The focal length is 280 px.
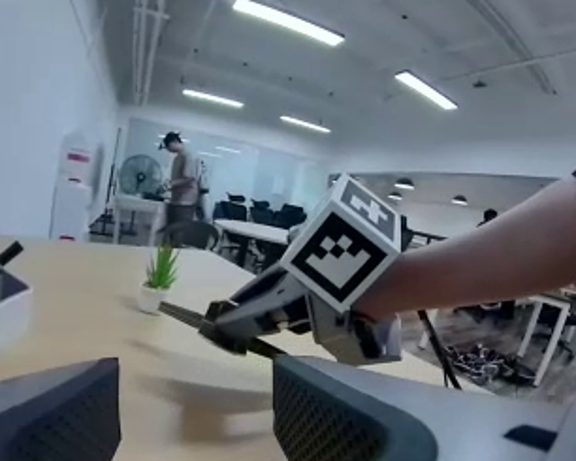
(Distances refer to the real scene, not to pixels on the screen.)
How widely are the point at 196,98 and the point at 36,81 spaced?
4216 mm

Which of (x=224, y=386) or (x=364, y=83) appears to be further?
(x=364, y=83)

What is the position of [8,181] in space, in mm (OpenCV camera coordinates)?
(-1423, -252, 995)

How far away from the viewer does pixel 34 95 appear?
1.11m

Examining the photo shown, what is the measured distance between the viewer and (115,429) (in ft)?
0.24

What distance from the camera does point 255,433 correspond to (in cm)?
25.4

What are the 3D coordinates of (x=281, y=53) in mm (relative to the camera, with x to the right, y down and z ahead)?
(28, -3106, 4593)

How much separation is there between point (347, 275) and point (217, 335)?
0.477 ft

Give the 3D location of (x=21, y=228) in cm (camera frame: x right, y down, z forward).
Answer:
(-161.3, 0.7, 124.8)

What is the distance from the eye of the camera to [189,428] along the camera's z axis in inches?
9.11

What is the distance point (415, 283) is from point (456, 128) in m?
5.86

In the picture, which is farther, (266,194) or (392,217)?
(266,194)

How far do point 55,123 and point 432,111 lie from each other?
617.4cm

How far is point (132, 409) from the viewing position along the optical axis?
22.5 cm

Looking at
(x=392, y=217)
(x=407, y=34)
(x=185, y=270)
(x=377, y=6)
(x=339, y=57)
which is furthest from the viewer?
(x=339, y=57)

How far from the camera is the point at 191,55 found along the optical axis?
463.3 cm

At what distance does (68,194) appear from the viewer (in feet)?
6.21

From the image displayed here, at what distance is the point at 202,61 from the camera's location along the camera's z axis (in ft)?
15.96

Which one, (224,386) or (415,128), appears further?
(415,128)

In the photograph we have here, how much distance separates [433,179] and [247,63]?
412.6cm

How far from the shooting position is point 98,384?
0.07 meters

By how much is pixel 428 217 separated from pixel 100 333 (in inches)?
227.31

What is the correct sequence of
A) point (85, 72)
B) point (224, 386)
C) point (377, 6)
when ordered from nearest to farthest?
point (224, 386), point (85, 72), point (377, 6)
